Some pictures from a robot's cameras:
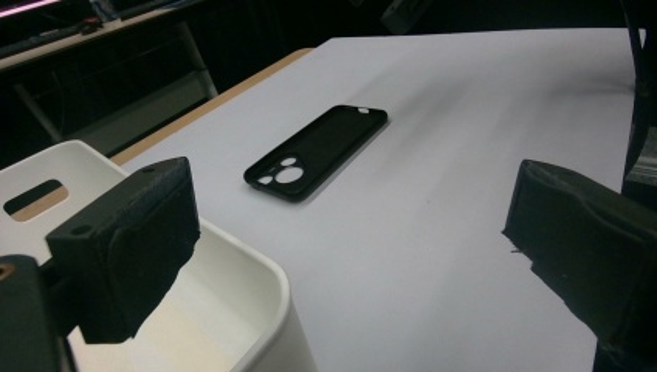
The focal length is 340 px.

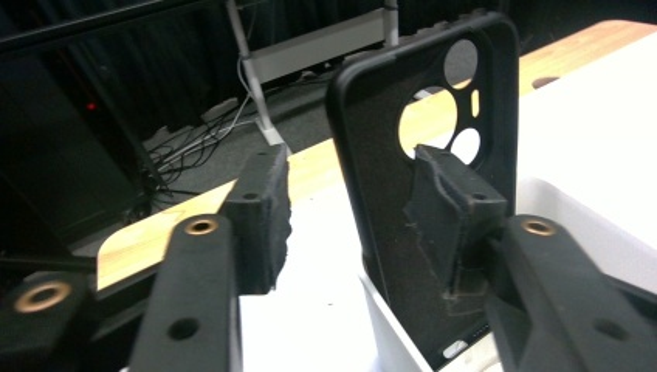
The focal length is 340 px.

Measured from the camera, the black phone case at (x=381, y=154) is 4.6 inches away.
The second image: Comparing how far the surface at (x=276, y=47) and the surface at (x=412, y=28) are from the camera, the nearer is the surface at (x=276, y=47).
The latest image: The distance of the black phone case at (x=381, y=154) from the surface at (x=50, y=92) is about 48.5 inches.
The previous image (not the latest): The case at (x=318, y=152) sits 14.0 inches from the camera.
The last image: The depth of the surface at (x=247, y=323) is 8.6 inches.
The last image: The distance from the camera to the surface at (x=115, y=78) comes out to 62.8 inches.
